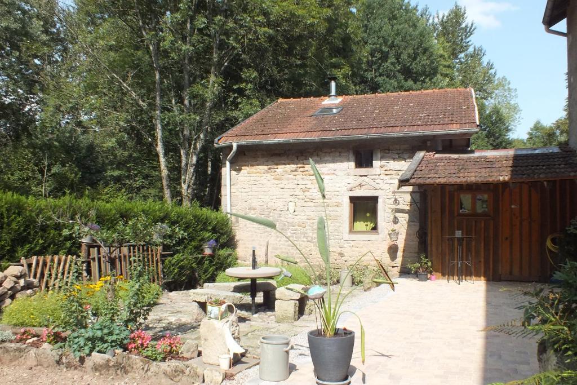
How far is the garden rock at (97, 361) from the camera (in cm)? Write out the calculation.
Opposite edges: (84, 363), (114, 363)
Actual size ~ 31.4 cm
Size in pixels = 114 - 84 = 30 px
Focal length ~ 480 px
Depth = focal length * actual size / size in pixels = 480 * 31.4 / 30 = 502.4 cm
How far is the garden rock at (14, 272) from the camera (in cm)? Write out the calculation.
Opposite edges: (3, 271), (25, 272)
Actual size ~ 34.2 cm
Size in pixels = sqrt((25 - 3)**2 + (272 - 271)**2) = 22 px
Depth = focal length * actual size / size in pixels = 480 * 34.2 / 22 = 746.2 cm
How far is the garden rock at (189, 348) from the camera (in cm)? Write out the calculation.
Opposite edges: (189, 340), (189, 359)
Actual size ~ 21.9 cm
Size in pixels = 359 - 340 = 19 px
Depth = focal length * actual size / size in pixels = 480 * 21.9 / 19 = 553.3 cm
